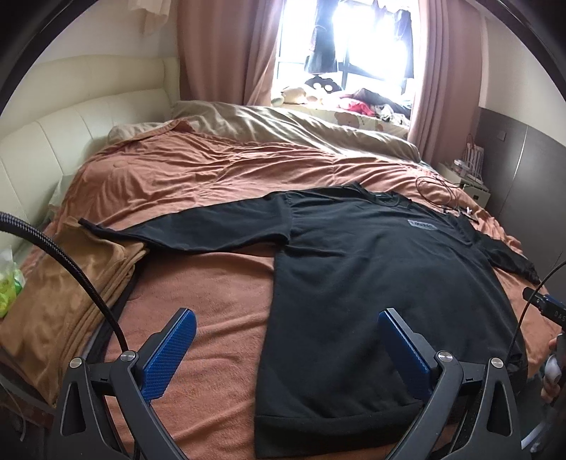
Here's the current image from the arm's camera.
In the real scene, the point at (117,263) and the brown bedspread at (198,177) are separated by 47.1 centimetres, point to point.
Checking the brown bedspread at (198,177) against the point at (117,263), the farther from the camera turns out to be the brown bedspread at (198,177).
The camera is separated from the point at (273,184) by 65.9 centimetres.
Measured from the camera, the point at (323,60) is 132.0 centimetres away.
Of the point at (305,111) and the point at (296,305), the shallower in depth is the point at (296,305).
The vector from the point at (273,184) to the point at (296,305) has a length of 45.5 centimetres.
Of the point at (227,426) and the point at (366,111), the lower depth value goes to the point at (227,426).
